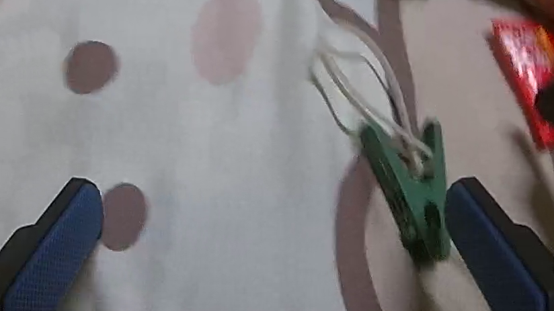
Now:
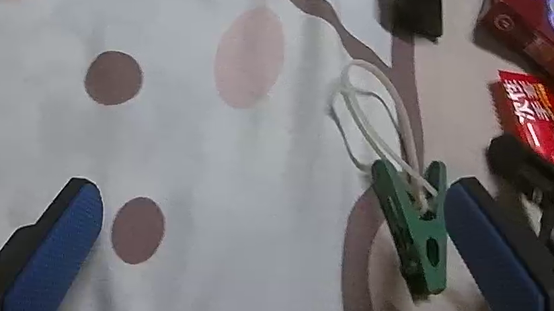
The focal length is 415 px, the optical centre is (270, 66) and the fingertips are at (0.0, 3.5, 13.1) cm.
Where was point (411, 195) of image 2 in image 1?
[405, 158]
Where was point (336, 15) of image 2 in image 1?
out of view
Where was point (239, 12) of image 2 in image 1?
out of view
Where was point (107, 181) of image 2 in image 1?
[91, 170]
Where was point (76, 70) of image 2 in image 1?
[55, 65]
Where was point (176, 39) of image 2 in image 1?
[151, 22]
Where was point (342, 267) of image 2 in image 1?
[335, 235]
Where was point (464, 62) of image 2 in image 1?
[454, 14]
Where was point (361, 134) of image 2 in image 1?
[346, 99]
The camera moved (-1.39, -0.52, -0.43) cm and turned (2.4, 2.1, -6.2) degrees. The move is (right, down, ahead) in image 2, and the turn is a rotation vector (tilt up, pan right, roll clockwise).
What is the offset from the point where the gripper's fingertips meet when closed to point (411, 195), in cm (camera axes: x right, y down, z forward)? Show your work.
Same point in image 1: (405, 158)
Lens distortion: too large to triangulate
Depth ≈ 14.4 cm
Right of the camera ≈ 5.3 cm
Down from the camera ≈ 4.8 cm
Offset = (right, down, depth) − fingertips = (5.3, 4.8, 14.4) − (0.0, 3.5, 13.1) = (5.3, 1.3, 1.3) cm
Is that point where the fingertips would close? no
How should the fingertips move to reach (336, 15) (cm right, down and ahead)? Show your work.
Same point in image 1: out of view, so can't triangulate
Depth ≈ 18.9 cm
Right of the camera = (x − centre x) × depth ÷ focal length = (336 − 270) × 18.9 ÷ 415 = 3.0 cm
Down from the camera = (y − centre y) × depth ÷ focal length = (15 − 66) × 18.9 ÷ 415 = -2.3 cm
Offset = (right, down, depth) − fingertips = (3.0, -2.3, 18.9) − (0.0, 3.5, 13.1) = (3.0, -5.8, 5.8) cm
Is that point where the fingertips would close? no
